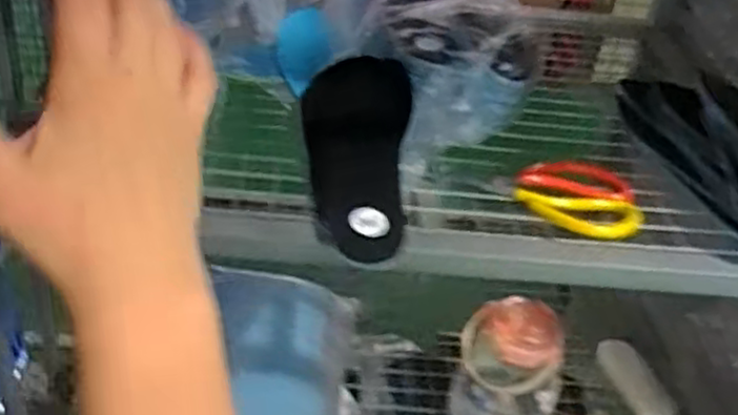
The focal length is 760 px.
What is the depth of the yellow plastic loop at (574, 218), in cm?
65.4
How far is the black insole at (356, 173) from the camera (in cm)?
66.5
